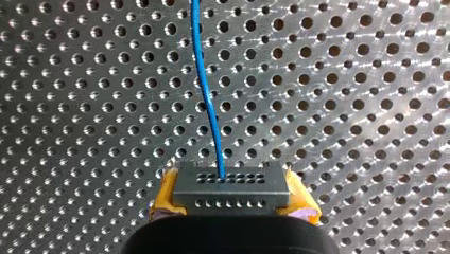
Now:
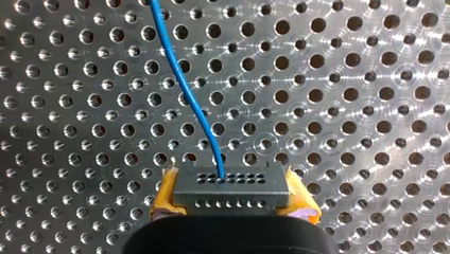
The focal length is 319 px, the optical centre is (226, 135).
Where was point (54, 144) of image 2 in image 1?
[113, 94]
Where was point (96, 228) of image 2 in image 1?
[147, 164]
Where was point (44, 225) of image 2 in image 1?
[103, 163]
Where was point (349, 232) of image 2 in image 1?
[357, 166]
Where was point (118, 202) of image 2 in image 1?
[165, 143]
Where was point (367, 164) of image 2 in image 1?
[374, 109]
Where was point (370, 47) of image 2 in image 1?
[380, 9]
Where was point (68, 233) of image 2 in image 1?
[124, 169]
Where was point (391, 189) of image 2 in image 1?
[392, 130]
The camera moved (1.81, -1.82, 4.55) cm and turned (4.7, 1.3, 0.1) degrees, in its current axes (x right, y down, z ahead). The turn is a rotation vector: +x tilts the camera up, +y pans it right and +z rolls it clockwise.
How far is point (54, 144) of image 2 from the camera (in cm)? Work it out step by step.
Match in image 1: (113, 94)
Lens distortion: small
With the camera's turn undone = (113, 94) rotated by (-4.7, -1.3, -0.1) degrees = (106, 120)
Parallax in x = 106 - 54 = 52 px
Pixels from centre = 106 - 226 = -120 px
Depth = (focal length * move right - pixels from centre * move ahead) / parallax = (319 * 1.81 - (-120) * 4.55) / 52 = (577.39 - (-546)) / 52 = 1123.39 / 52 = 21.6 cm
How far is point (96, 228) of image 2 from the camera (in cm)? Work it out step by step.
Match in image 1: (147, 164)
Lens distortion: small
With the camera's turn undone = (147, 164) rotated by (-4.7, -1.3, -0.1) degrees = (138, 191)
Parallax in x = 138 - 96 = 42 px
Pixels from centre = 138 - 226 = -88 px
Depth = (focal length * move right - pixels from centre * move ahead) / parallax = (319 * 1.81 - (-88) * 4.55) / 42 = (577.39 - (-400.4)) / 42 = 977.79 / 42 = 23.3 cm
